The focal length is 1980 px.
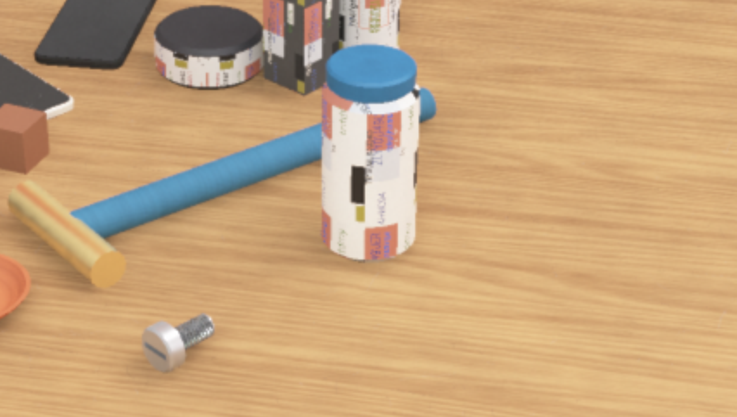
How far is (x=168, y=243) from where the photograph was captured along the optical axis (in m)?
1.335

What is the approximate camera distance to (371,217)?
50.90 inches

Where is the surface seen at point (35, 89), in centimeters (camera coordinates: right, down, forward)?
(-25.3, -9.1, 150.0)

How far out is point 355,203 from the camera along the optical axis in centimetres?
128.9

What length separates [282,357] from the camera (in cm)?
122.5

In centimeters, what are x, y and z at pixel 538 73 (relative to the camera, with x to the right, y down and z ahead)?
(13.3, -10.6, 155.3)

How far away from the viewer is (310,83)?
1.514m

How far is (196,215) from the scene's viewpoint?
1365mm

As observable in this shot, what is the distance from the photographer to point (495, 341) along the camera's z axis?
1.243 m

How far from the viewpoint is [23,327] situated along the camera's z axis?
4.091ft

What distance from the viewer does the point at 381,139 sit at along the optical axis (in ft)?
4.144
